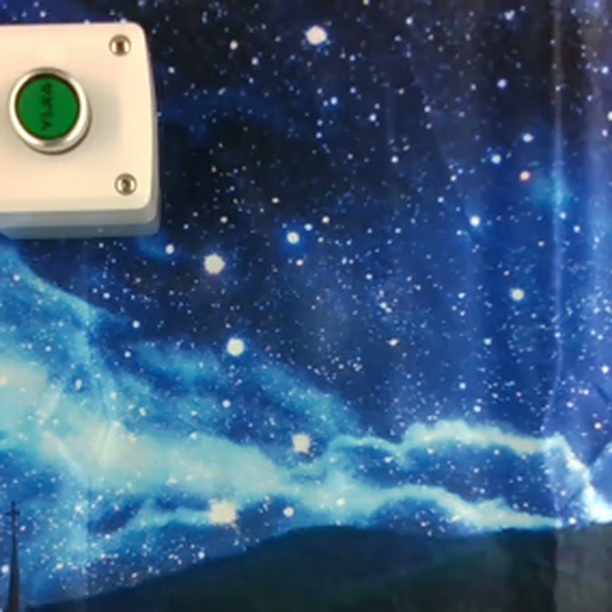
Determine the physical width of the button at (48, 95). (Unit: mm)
27

